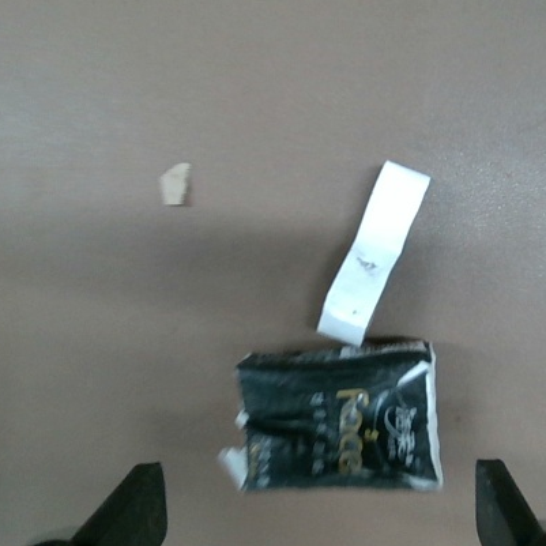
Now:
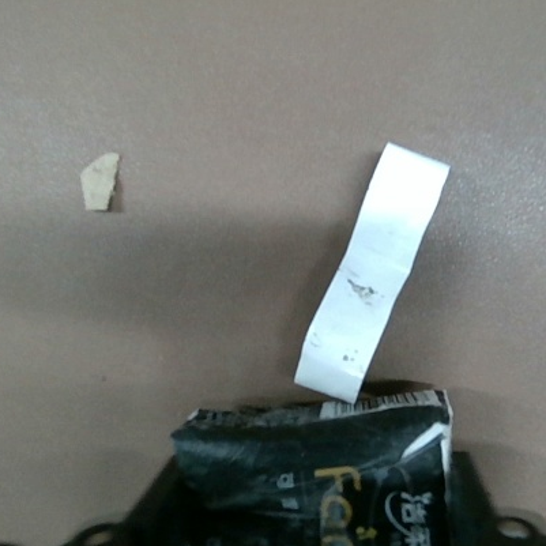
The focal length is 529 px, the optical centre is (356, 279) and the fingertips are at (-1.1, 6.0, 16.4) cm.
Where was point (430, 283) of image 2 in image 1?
[417, 262]
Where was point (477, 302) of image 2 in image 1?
[451, 276]
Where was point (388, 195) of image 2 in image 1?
[387, 197]
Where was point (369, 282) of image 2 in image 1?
[372, 259]
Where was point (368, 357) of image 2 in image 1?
[370, 312]
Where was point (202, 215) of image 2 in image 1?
[250, 210]
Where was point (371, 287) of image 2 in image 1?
[373, 263]
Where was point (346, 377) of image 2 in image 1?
[354, 327]
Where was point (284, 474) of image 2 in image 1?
[317, 393]
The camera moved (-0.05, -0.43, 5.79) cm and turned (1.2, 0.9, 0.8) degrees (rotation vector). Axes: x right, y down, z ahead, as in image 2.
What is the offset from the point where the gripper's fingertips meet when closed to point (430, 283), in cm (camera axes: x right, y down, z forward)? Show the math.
Match in image 1: (417, 262)
Lens distortion: small
Without the rotation = (417, 262) rotated by (-1.2, -0.9, -0.8) degrees = (408, 272)
Shift in x = 408 − 430 = -22 px
Pixels from centre = 408 − 356 = 52 px
Depth = (focal length × move right − pixels from centre × move ahead) ÷ shift = (529 × (-0.05) − 52 × 5.79) ÷ (-22) = (-26.45 − 301.08) ÷ (-22) = -327.53 ÷ (-22) = 14.9 cm
Right of the camera = (x − centre x) × depth ÷ focal length = (430 − 356) × 14.9 ÷ 529 = 2.1 cm
Down from the camera = (y − centre y) × depth ÷ focal length = (283 − 279) × 14.9 ÷ 529 = 0.1 cm
Offset = (right, down, depth) − fingertips = (2.1, 0.1, 14.9) − (-1.1, 6.0, 16.4) = (3.2, -5.9, -1.5) cm
Between the fingers? no
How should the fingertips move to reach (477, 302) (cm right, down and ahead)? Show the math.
Match in image 1: (451, 276)
Lens distortion: small
Without the rotation = (451, 276) rotated by (-1.2, -0.9, -0.8) degrees = (442, 286)
Shift in x = 442 − 477 = -35 px
Pixels from centre = 442 − 356 = 86 px
Depth = (focal length × move right − pixels from centre × move ahead) ÷ shift = (529 × (-0.05) − 86 × 5.79) ÷ (-35) = (-26.45 − 497.94) ÷ (-35) = -524.39 ÷ (-35) = 15.0 cm
Right of the camera = (x − centre x) × depth ÷ focal length = (477 − 356) × 15.0 ÷ 529 = 3.4 cm
Down from the camera = (y − centre y) × depth ÷ focal length = (302 − 279) × 15.0 ÷ 529 = 0.7 cm
Offset = (right, down, depth) − fingertips = (3.4, 0.7, 15.0) − (-1.1, 6.0, 16.4) = (4.5, -5.3, -1.4) cm
Between the fingers? no
